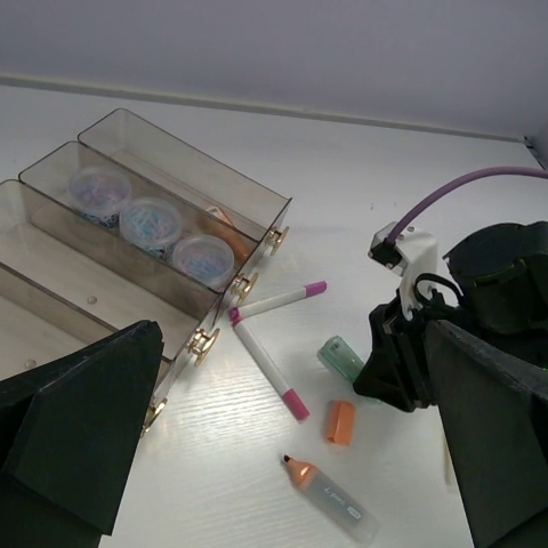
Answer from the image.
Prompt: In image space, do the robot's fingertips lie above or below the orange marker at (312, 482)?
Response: above

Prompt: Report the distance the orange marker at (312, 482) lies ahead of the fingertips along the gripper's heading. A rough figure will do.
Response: 3 cm

